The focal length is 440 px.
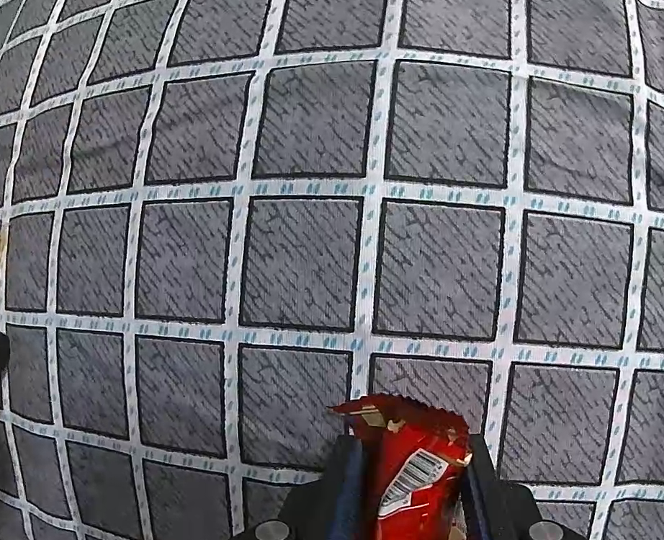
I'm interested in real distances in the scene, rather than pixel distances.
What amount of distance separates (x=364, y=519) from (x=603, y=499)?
3.06 inches

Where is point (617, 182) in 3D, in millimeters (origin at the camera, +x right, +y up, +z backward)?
(82, 29, -109)

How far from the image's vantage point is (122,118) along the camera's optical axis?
0.462 ft

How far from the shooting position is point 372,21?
12.6 centimetres

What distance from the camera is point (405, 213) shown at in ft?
0.398

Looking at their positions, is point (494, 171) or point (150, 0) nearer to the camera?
point (494, 171)

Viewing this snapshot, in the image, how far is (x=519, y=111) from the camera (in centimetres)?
11.6

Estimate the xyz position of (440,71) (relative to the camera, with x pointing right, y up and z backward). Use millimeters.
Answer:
(30, 60, -121)

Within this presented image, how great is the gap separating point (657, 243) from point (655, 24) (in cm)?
8.2

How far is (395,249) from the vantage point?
0.398 feet

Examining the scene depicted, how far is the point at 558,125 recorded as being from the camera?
0.372 ft

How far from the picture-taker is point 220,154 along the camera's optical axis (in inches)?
5.20

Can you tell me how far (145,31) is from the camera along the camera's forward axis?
0.142 metres

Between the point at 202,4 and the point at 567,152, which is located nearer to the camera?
the point at 567,152

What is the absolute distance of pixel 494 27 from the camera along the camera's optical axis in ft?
0.388

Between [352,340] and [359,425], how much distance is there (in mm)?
24

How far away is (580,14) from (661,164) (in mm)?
57

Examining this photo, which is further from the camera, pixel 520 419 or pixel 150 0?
pixel 150 0

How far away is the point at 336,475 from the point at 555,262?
81 millimetres

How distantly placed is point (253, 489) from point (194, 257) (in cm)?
7.3

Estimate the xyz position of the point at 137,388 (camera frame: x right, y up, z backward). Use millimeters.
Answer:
(-66, -37, -134)
